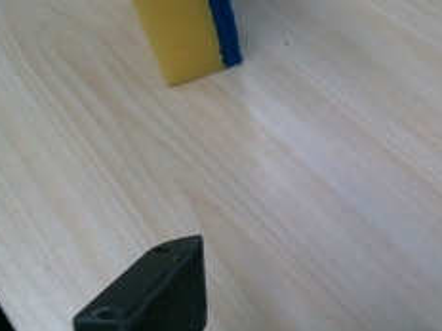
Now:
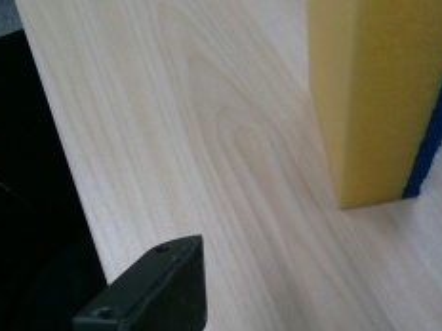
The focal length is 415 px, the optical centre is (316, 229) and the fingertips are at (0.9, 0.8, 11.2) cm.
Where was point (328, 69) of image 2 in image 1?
out of view
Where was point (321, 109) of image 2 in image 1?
out of view
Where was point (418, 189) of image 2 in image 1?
[239, 56]
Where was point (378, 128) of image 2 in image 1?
out of view
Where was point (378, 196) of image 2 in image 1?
[202, 70]
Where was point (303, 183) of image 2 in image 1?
[131, 73]
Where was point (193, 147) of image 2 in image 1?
[14, 63]
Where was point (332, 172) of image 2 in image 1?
[155, 58]
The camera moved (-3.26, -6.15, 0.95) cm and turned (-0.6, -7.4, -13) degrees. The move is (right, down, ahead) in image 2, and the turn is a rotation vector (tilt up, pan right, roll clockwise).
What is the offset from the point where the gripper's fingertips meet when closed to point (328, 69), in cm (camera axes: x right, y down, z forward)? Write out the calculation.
In image 1: out of view, so can't triangulate
Estimated depth ≈ 13.0 cm
Right of the camera = (x - centre x) · depth / focal length = (328 - 316) · 13.0 / 415 = 0.4 cm
Down from the camera = (y - centre y) · depth / focal length = (69 - 229) · 13.0 / 415 = -5.0 cm
From the fingertips = (right, down, depth) - fingertips = (0.4, -5.0, 13.0) - (0.9, 0.8, 11.2) = (-0.5, -5.8, 1.8) cm
Would the fingertips close on that exact spot? no
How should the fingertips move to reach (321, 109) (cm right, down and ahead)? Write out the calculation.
In image 1: out of view, so can't triangulate
Estimated depth ≈ 16.4 cm
Right of the camera = (x - centre x) · depth / focal length = (321 - 316) · 16.4 / 415 = 0.2 cm
Down from the camera = (y - centre y) · depth / focal length = (109 - 229) · 16.4 / 415 = -4.7 cm
From the fingertips = (right, down, depth) - fingertips = (0.2, -4.7, 16.4) - (0.9, 0.8, 11.2) = (-0.7, -5.5, 5.2) cm
Would the fingertips close on that exact spot? no
